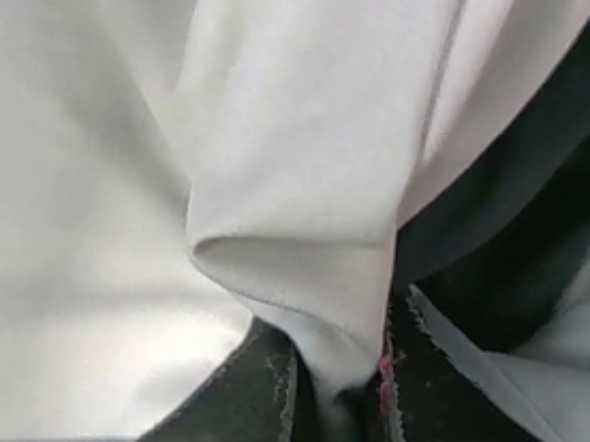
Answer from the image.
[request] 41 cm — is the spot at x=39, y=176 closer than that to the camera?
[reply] yes
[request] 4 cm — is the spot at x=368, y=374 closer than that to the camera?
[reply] no
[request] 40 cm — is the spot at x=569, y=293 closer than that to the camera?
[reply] yes
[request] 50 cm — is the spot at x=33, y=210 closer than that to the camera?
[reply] yes
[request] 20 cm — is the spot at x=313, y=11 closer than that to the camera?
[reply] yes
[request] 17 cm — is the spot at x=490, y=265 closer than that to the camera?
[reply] no
